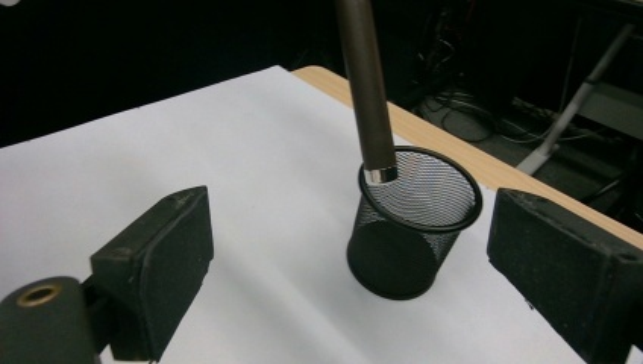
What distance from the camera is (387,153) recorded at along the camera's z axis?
0.185 metres

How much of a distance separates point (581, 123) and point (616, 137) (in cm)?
20.4

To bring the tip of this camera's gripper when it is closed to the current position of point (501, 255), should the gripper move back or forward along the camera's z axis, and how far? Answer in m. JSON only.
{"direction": "back", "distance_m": 0.025}

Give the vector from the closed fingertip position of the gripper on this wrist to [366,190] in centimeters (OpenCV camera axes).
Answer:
(2.3, 0.0, 11.7)

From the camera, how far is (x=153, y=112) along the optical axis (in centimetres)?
45.1

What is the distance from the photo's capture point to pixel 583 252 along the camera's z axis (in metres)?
0.062

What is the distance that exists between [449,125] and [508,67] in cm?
36.0

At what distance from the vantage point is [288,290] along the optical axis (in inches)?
10.85

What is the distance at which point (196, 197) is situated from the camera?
3.13 inches

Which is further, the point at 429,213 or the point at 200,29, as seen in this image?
the point at 200,29

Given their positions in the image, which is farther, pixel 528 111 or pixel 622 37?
pixel 528 111

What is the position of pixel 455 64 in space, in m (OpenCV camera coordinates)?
(0.776, -0.673, 1.887)

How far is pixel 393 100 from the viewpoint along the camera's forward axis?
1.666 meters

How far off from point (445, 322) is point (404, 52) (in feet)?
4.970

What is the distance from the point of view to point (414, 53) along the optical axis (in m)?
1.575

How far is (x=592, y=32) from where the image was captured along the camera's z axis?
4.477 ft

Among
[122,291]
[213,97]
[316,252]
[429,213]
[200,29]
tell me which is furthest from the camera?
[200,29]

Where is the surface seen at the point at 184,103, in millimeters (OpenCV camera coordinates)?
(-197, -112, 473)

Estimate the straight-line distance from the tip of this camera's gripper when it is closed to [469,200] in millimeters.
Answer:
161

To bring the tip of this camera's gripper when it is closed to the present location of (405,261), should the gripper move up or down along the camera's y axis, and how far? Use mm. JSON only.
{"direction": "down", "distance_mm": 52}

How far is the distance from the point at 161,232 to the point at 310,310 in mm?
222

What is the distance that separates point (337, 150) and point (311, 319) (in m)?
0.221

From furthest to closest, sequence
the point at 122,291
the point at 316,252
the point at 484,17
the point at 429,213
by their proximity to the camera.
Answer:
1. the point at 484,17
2. the point at 316,252
3. the point at 429,213
4. the point at 122,291

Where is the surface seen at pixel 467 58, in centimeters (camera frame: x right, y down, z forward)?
(82.4, -69.1, 183.8)

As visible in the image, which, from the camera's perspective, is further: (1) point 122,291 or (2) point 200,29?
(2) point 200,29

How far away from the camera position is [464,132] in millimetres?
1638

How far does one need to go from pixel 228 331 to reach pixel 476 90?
1.861 metres
